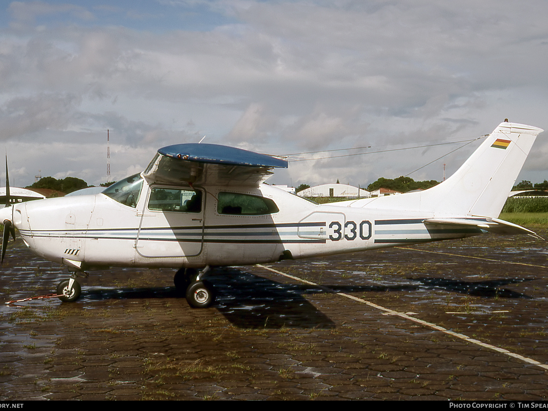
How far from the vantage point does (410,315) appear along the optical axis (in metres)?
8.00

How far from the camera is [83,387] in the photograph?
4626 mm

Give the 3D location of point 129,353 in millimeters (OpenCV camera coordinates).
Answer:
(-1712, 1750, 5841)

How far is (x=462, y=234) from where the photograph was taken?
9884 millimetres

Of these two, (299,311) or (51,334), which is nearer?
(51,334)

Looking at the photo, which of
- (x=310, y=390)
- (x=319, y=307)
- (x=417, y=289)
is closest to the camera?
(x=310, y=390)

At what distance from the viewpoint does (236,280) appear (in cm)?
1173

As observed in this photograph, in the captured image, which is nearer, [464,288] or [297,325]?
[297,325]

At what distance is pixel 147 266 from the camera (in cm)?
884

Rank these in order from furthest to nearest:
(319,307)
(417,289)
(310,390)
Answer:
(417,289)
(319,307)
(310,390)

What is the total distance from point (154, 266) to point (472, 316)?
5.44 metres

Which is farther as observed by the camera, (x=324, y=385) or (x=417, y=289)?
(x=417, y=289)

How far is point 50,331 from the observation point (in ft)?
22.3

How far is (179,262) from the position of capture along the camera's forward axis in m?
8.83

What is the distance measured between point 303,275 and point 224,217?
4390 mm

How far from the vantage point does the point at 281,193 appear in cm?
940

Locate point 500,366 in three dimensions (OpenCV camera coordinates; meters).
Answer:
(2.48, 1.76, 5.44)

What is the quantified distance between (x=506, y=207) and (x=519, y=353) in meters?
43.1

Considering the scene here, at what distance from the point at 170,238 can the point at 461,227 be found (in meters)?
5.64

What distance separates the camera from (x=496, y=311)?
838 centimetres

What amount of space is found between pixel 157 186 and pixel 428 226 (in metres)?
5.29

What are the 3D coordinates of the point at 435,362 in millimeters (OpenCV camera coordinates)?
(1808, 1760, 5551)

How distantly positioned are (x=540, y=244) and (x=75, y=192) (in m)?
19.0
